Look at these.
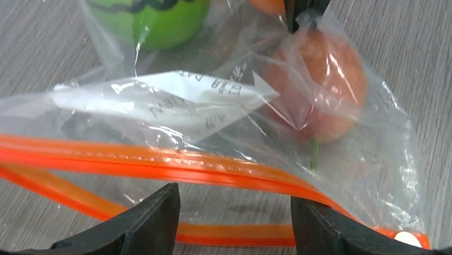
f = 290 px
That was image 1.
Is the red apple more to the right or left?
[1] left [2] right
[2]
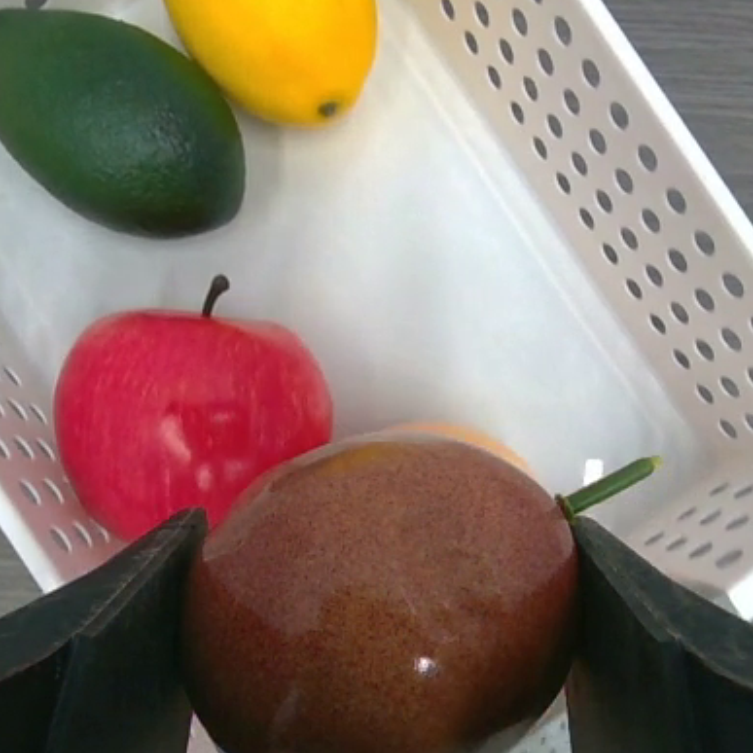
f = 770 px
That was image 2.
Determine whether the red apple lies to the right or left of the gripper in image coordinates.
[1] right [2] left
[2]
